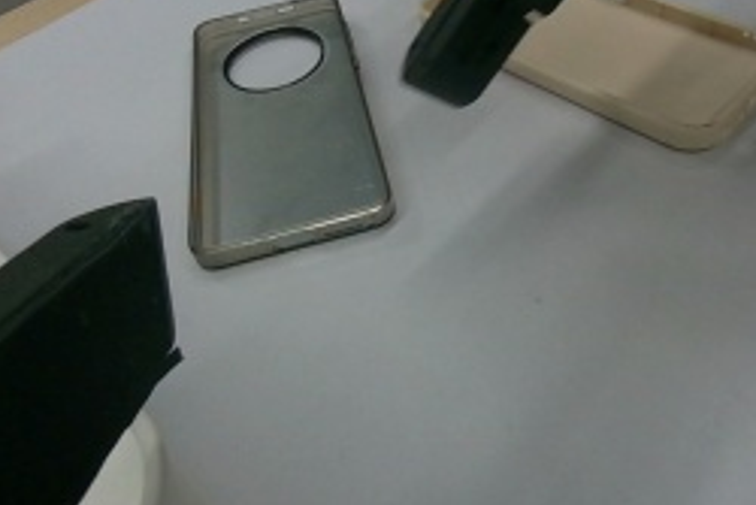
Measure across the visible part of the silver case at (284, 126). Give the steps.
Real size ≈ 8.0 cm
Edge pixels: (195, 149), (365, 106)
Size in pixels = √((365 - 195)² + (149 - 106)²) = 175 px
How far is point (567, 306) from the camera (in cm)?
21.9
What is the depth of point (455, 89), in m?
0.216
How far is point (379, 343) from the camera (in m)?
0.216
